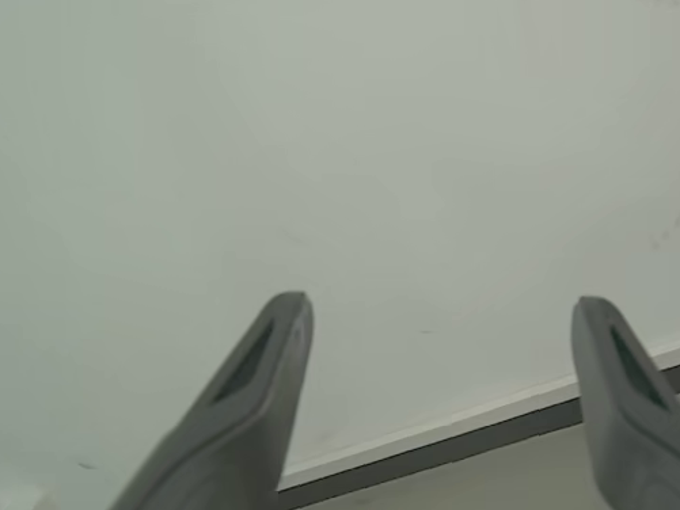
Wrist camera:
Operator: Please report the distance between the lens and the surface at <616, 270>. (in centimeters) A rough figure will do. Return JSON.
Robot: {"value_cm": 68}
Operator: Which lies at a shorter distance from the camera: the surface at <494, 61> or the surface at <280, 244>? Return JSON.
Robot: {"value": "surface at <494, 61>"}
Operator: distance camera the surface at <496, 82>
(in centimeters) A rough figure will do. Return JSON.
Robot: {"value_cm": 61}
